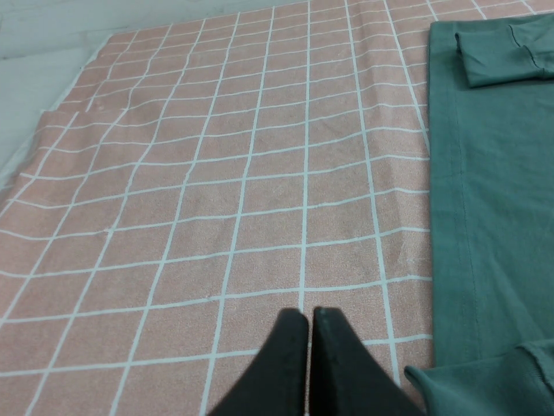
Find the depth of the point at (392, 241). Measure in cm.
31.7

Which is more close to camera, the point at (464, 200) or the pink checked cloth at (187, 190)?
point at (464, 200)

Going by depth from the camera, is the point at (48, 303) the nearer one relative to the point at (57, 190)?
Yes

Checking: how far is the point at (373, 226) from my camera right now? Measure in cm.
33.2

which of the point at (319, 93) and the point at (123, 45) does the camera see from farther away
point at (123, 45)

How far are the point at (48, 303) and the pink checked cloth at (187, 190) from each other? Measure in cm.
12.6

Straight-line distance, the point at (57, 190) to the point at (392, 241)? Measure in cm.
28.8

